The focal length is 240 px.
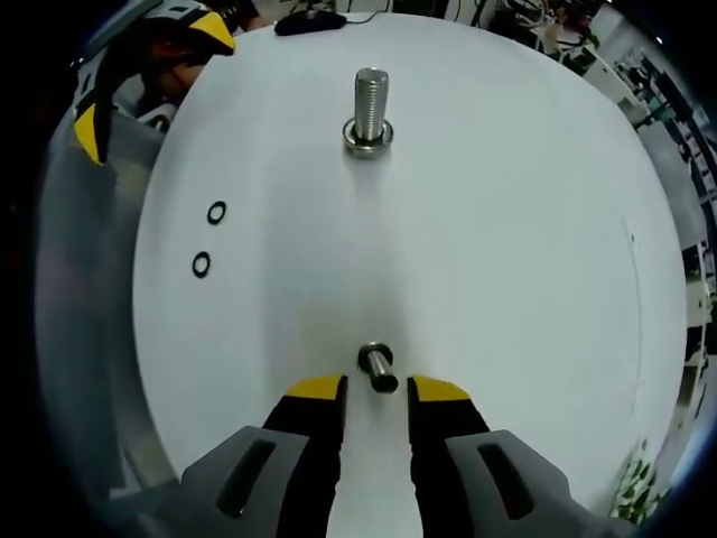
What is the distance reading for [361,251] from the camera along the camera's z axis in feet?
0.477

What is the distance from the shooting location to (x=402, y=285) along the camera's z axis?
0.468 feet

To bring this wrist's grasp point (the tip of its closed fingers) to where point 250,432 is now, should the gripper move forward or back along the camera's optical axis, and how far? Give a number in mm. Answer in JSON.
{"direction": "back", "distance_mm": 68}

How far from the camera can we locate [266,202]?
0.490 ft

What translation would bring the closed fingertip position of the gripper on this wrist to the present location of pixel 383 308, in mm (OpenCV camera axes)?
(6, -41, 14)

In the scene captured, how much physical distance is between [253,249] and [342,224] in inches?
2.39

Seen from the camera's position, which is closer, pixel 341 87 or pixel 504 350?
pixel 504 350

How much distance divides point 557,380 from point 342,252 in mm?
199

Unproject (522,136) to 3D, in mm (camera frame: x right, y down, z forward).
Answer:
(158, -140, 172)

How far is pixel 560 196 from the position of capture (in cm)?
16.2

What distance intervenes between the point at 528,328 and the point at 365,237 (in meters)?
0.133

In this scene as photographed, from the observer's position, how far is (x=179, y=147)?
0.160m

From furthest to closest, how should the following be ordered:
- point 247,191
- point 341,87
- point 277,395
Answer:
point 341,87
point 247,191
point 277,395

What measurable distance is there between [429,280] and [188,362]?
178mm

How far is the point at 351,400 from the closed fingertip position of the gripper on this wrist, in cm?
2.0

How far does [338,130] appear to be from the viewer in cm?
16.2

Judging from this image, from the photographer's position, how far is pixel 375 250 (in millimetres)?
146

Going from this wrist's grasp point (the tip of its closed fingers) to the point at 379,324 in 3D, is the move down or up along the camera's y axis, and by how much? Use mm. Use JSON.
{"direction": "up", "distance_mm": 32}

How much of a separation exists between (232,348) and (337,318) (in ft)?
0.242

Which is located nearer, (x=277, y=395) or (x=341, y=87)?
(x=277, y=395)

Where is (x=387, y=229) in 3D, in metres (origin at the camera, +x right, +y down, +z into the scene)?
(0.013, -0.029, 0.148)

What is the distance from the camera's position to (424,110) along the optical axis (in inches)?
6.68

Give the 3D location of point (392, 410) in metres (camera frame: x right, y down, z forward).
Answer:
(0.016, 0.084, 0.129)

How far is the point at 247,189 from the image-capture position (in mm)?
151

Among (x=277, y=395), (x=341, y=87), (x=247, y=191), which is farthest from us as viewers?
(x=341, y=87)

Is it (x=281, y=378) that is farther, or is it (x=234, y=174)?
(x=234, y=174)

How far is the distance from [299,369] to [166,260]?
0.138 metres
